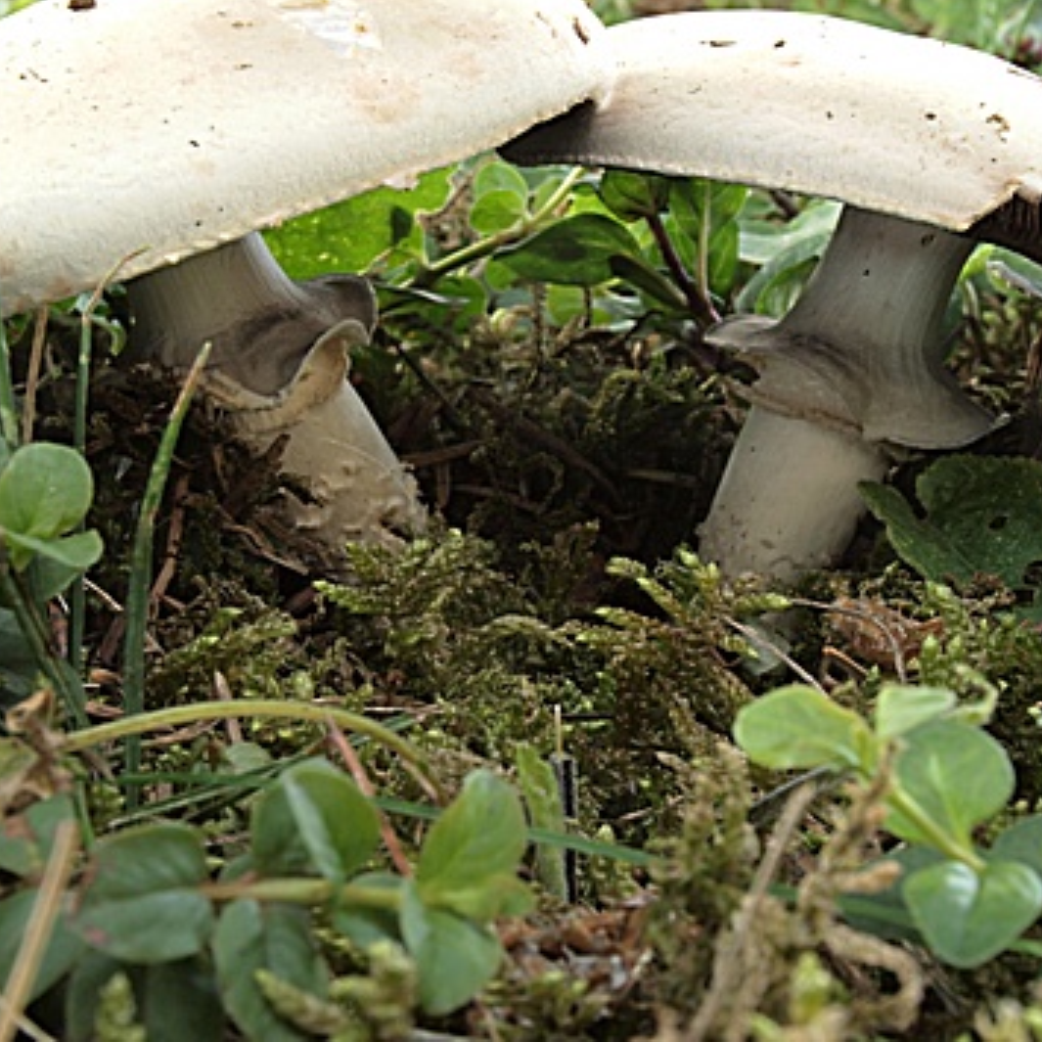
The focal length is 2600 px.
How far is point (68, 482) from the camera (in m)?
0.255
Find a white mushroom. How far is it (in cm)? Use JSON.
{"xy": [198, 162], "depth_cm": 28.5}
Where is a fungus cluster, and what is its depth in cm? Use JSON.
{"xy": [535, 83], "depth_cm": 30.7}
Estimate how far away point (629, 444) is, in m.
0.383
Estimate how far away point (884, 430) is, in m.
0.343
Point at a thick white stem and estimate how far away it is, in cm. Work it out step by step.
Location: (840, 394)
Edges: (749, 570), (928, 227)
Size in pixels = √((928 − 749)² + (570 − 227)²) = 387 px
Real size ≈ 5.2 cm
Distance = focal length × real size ÷ size in pixels = 2600 × 5.2 ÷ 387 = 34.9 cm
